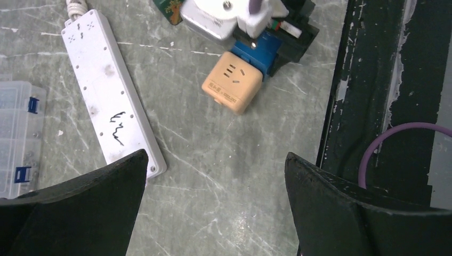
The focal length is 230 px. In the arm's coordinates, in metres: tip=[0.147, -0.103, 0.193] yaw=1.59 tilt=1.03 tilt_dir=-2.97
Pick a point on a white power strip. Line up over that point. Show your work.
White power strip: at (124, 133)
Spot straight below the gripper: (252, 158)
Error right in the picture ≈ -0.187 m
Error up in the picture ≈ 0.034 m
Picture right, in the arm's axes = (cos(yaw), sin(yaw)) = (cos(1.59), sin(1.59)) = (-0.019, 1.000)
Picture up, in the arm's axes = (-sin(yaw), cos(yaw)) = (-1.000, -0.019)
Move = error right · picture right + error up · picture up = -0.187 · (-0.019, 1.000) + 0.034 · (-1.000, -0.019) = (-0.030, -0.188) m
Goal = tip + move = (0.147, -0.103) + (-0.030, -0.188) = (0.117, -0.291) m
Length of the move = √((-0.030)² + (-0.188)²) = 0.190 m
Lined up already (within 0.02 m)? 0.190 ≥ 0.02, so no
